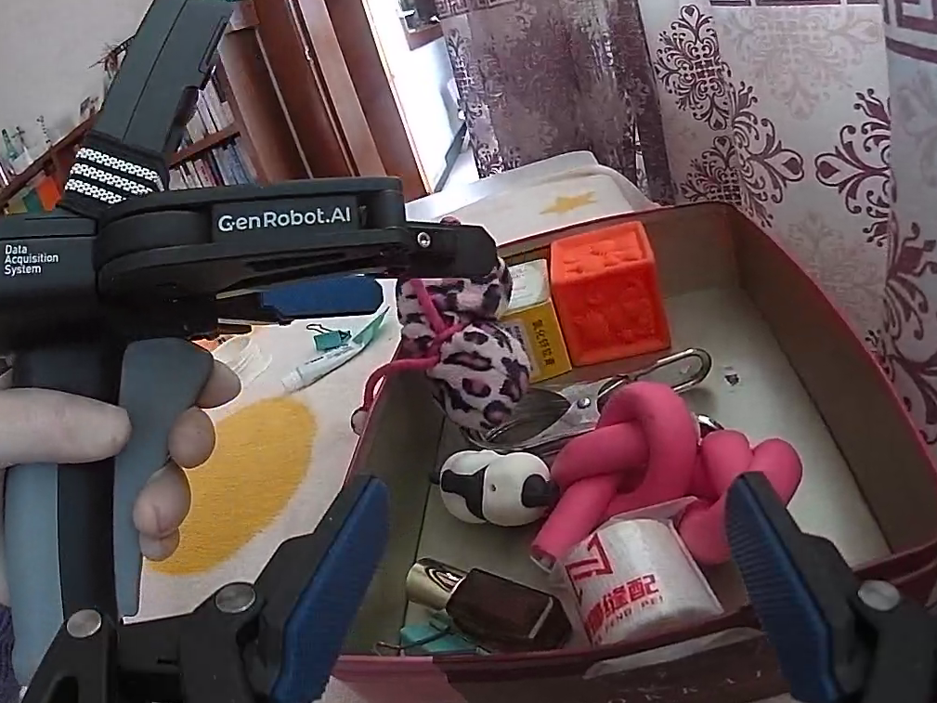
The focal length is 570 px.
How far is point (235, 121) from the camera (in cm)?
132.3
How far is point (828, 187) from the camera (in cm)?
29.3
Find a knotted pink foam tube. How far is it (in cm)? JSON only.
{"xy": [646, 454], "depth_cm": 18.4}
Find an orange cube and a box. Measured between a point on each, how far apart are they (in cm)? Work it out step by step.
Orange cube: pixel (605, 279), depth ≈ 27.3 cm
Box: pixel (790, 374), depth ≈ 24.9 cm
Gap in the image plane ≈ 9.7 cm
Depth gap = 27.3 − 24.9 = 2.4 cm
Distance = √(gap in the image plane² + depth gap²) = √(9.7² + 2.4²) = 10.0 cm
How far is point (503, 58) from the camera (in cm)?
65.2
